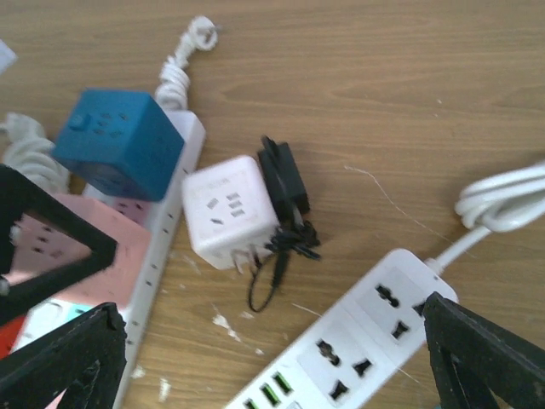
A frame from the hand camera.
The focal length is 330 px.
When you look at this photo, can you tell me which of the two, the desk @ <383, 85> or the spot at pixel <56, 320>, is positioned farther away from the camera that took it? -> the desk @ <383, 85>
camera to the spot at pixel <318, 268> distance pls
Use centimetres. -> 24.7 cm
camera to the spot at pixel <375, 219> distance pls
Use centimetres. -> 25.5 cm
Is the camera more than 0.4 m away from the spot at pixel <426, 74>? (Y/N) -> N
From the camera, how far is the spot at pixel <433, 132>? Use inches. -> 10.9 in
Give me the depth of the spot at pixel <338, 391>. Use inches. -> 7.3 in
